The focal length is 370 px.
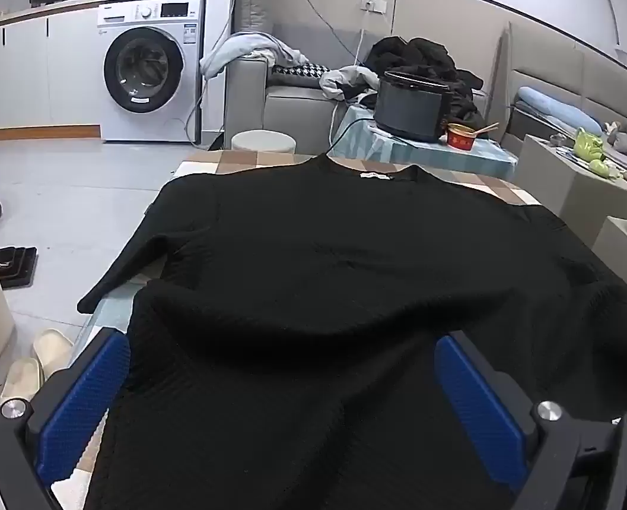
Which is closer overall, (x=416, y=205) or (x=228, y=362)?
(x=228, y=362)

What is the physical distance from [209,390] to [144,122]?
2.344m

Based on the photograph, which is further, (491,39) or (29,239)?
(491,39)

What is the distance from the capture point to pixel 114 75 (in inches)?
74.25

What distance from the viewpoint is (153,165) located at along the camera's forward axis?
1962 mm

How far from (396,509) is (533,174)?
1.384 meters

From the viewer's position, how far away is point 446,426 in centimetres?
28.1

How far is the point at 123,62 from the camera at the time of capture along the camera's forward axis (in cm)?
188.2

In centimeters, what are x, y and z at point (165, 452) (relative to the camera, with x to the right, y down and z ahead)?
(-10.6, 15.0, 23.0)

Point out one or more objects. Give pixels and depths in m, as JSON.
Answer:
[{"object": "black cooker", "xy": [413, 105], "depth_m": 1.474}]

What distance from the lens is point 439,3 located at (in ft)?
7.023

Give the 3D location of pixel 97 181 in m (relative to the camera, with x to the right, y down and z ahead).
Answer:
(-1.173, -0.393, 1.726)

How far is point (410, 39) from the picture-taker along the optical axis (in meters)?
2.283

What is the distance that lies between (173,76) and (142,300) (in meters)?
2.091

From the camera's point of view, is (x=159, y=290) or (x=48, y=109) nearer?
(x=159, y=290)

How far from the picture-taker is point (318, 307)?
14.97 inches

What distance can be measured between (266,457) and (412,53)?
100.55 inches

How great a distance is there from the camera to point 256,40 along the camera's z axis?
5.913 feet
